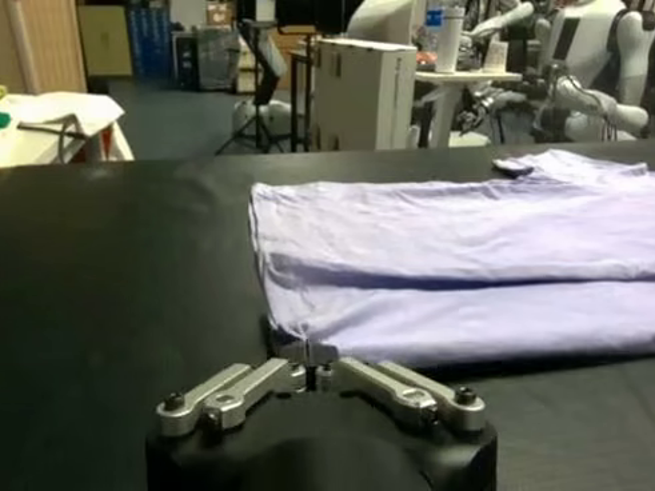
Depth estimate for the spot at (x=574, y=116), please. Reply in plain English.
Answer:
2.02 m, roughly.
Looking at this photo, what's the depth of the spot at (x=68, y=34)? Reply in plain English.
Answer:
Looks like 2.03 m.
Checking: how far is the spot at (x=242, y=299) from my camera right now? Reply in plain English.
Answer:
About 0.30 m from the camera.
